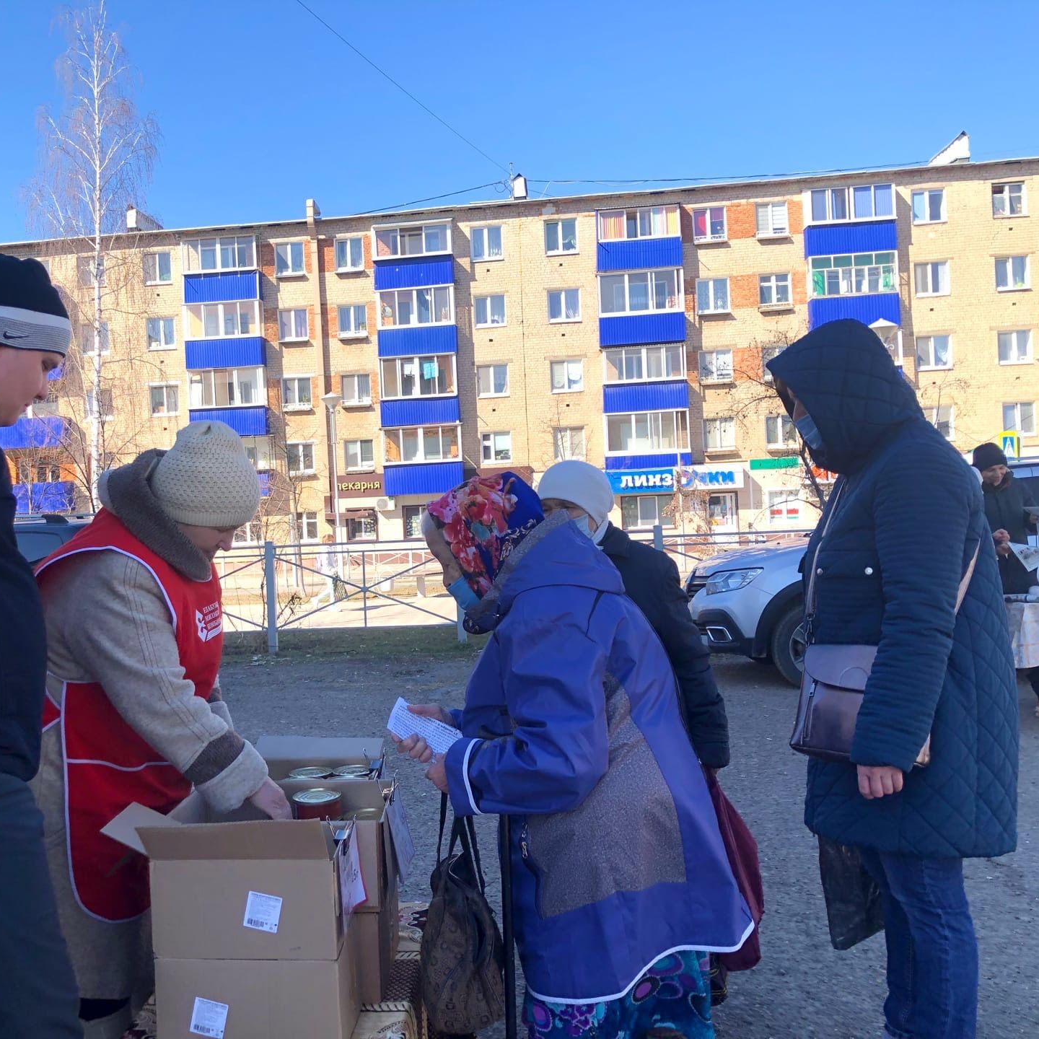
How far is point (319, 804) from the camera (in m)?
2.406
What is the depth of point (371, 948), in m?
2.320
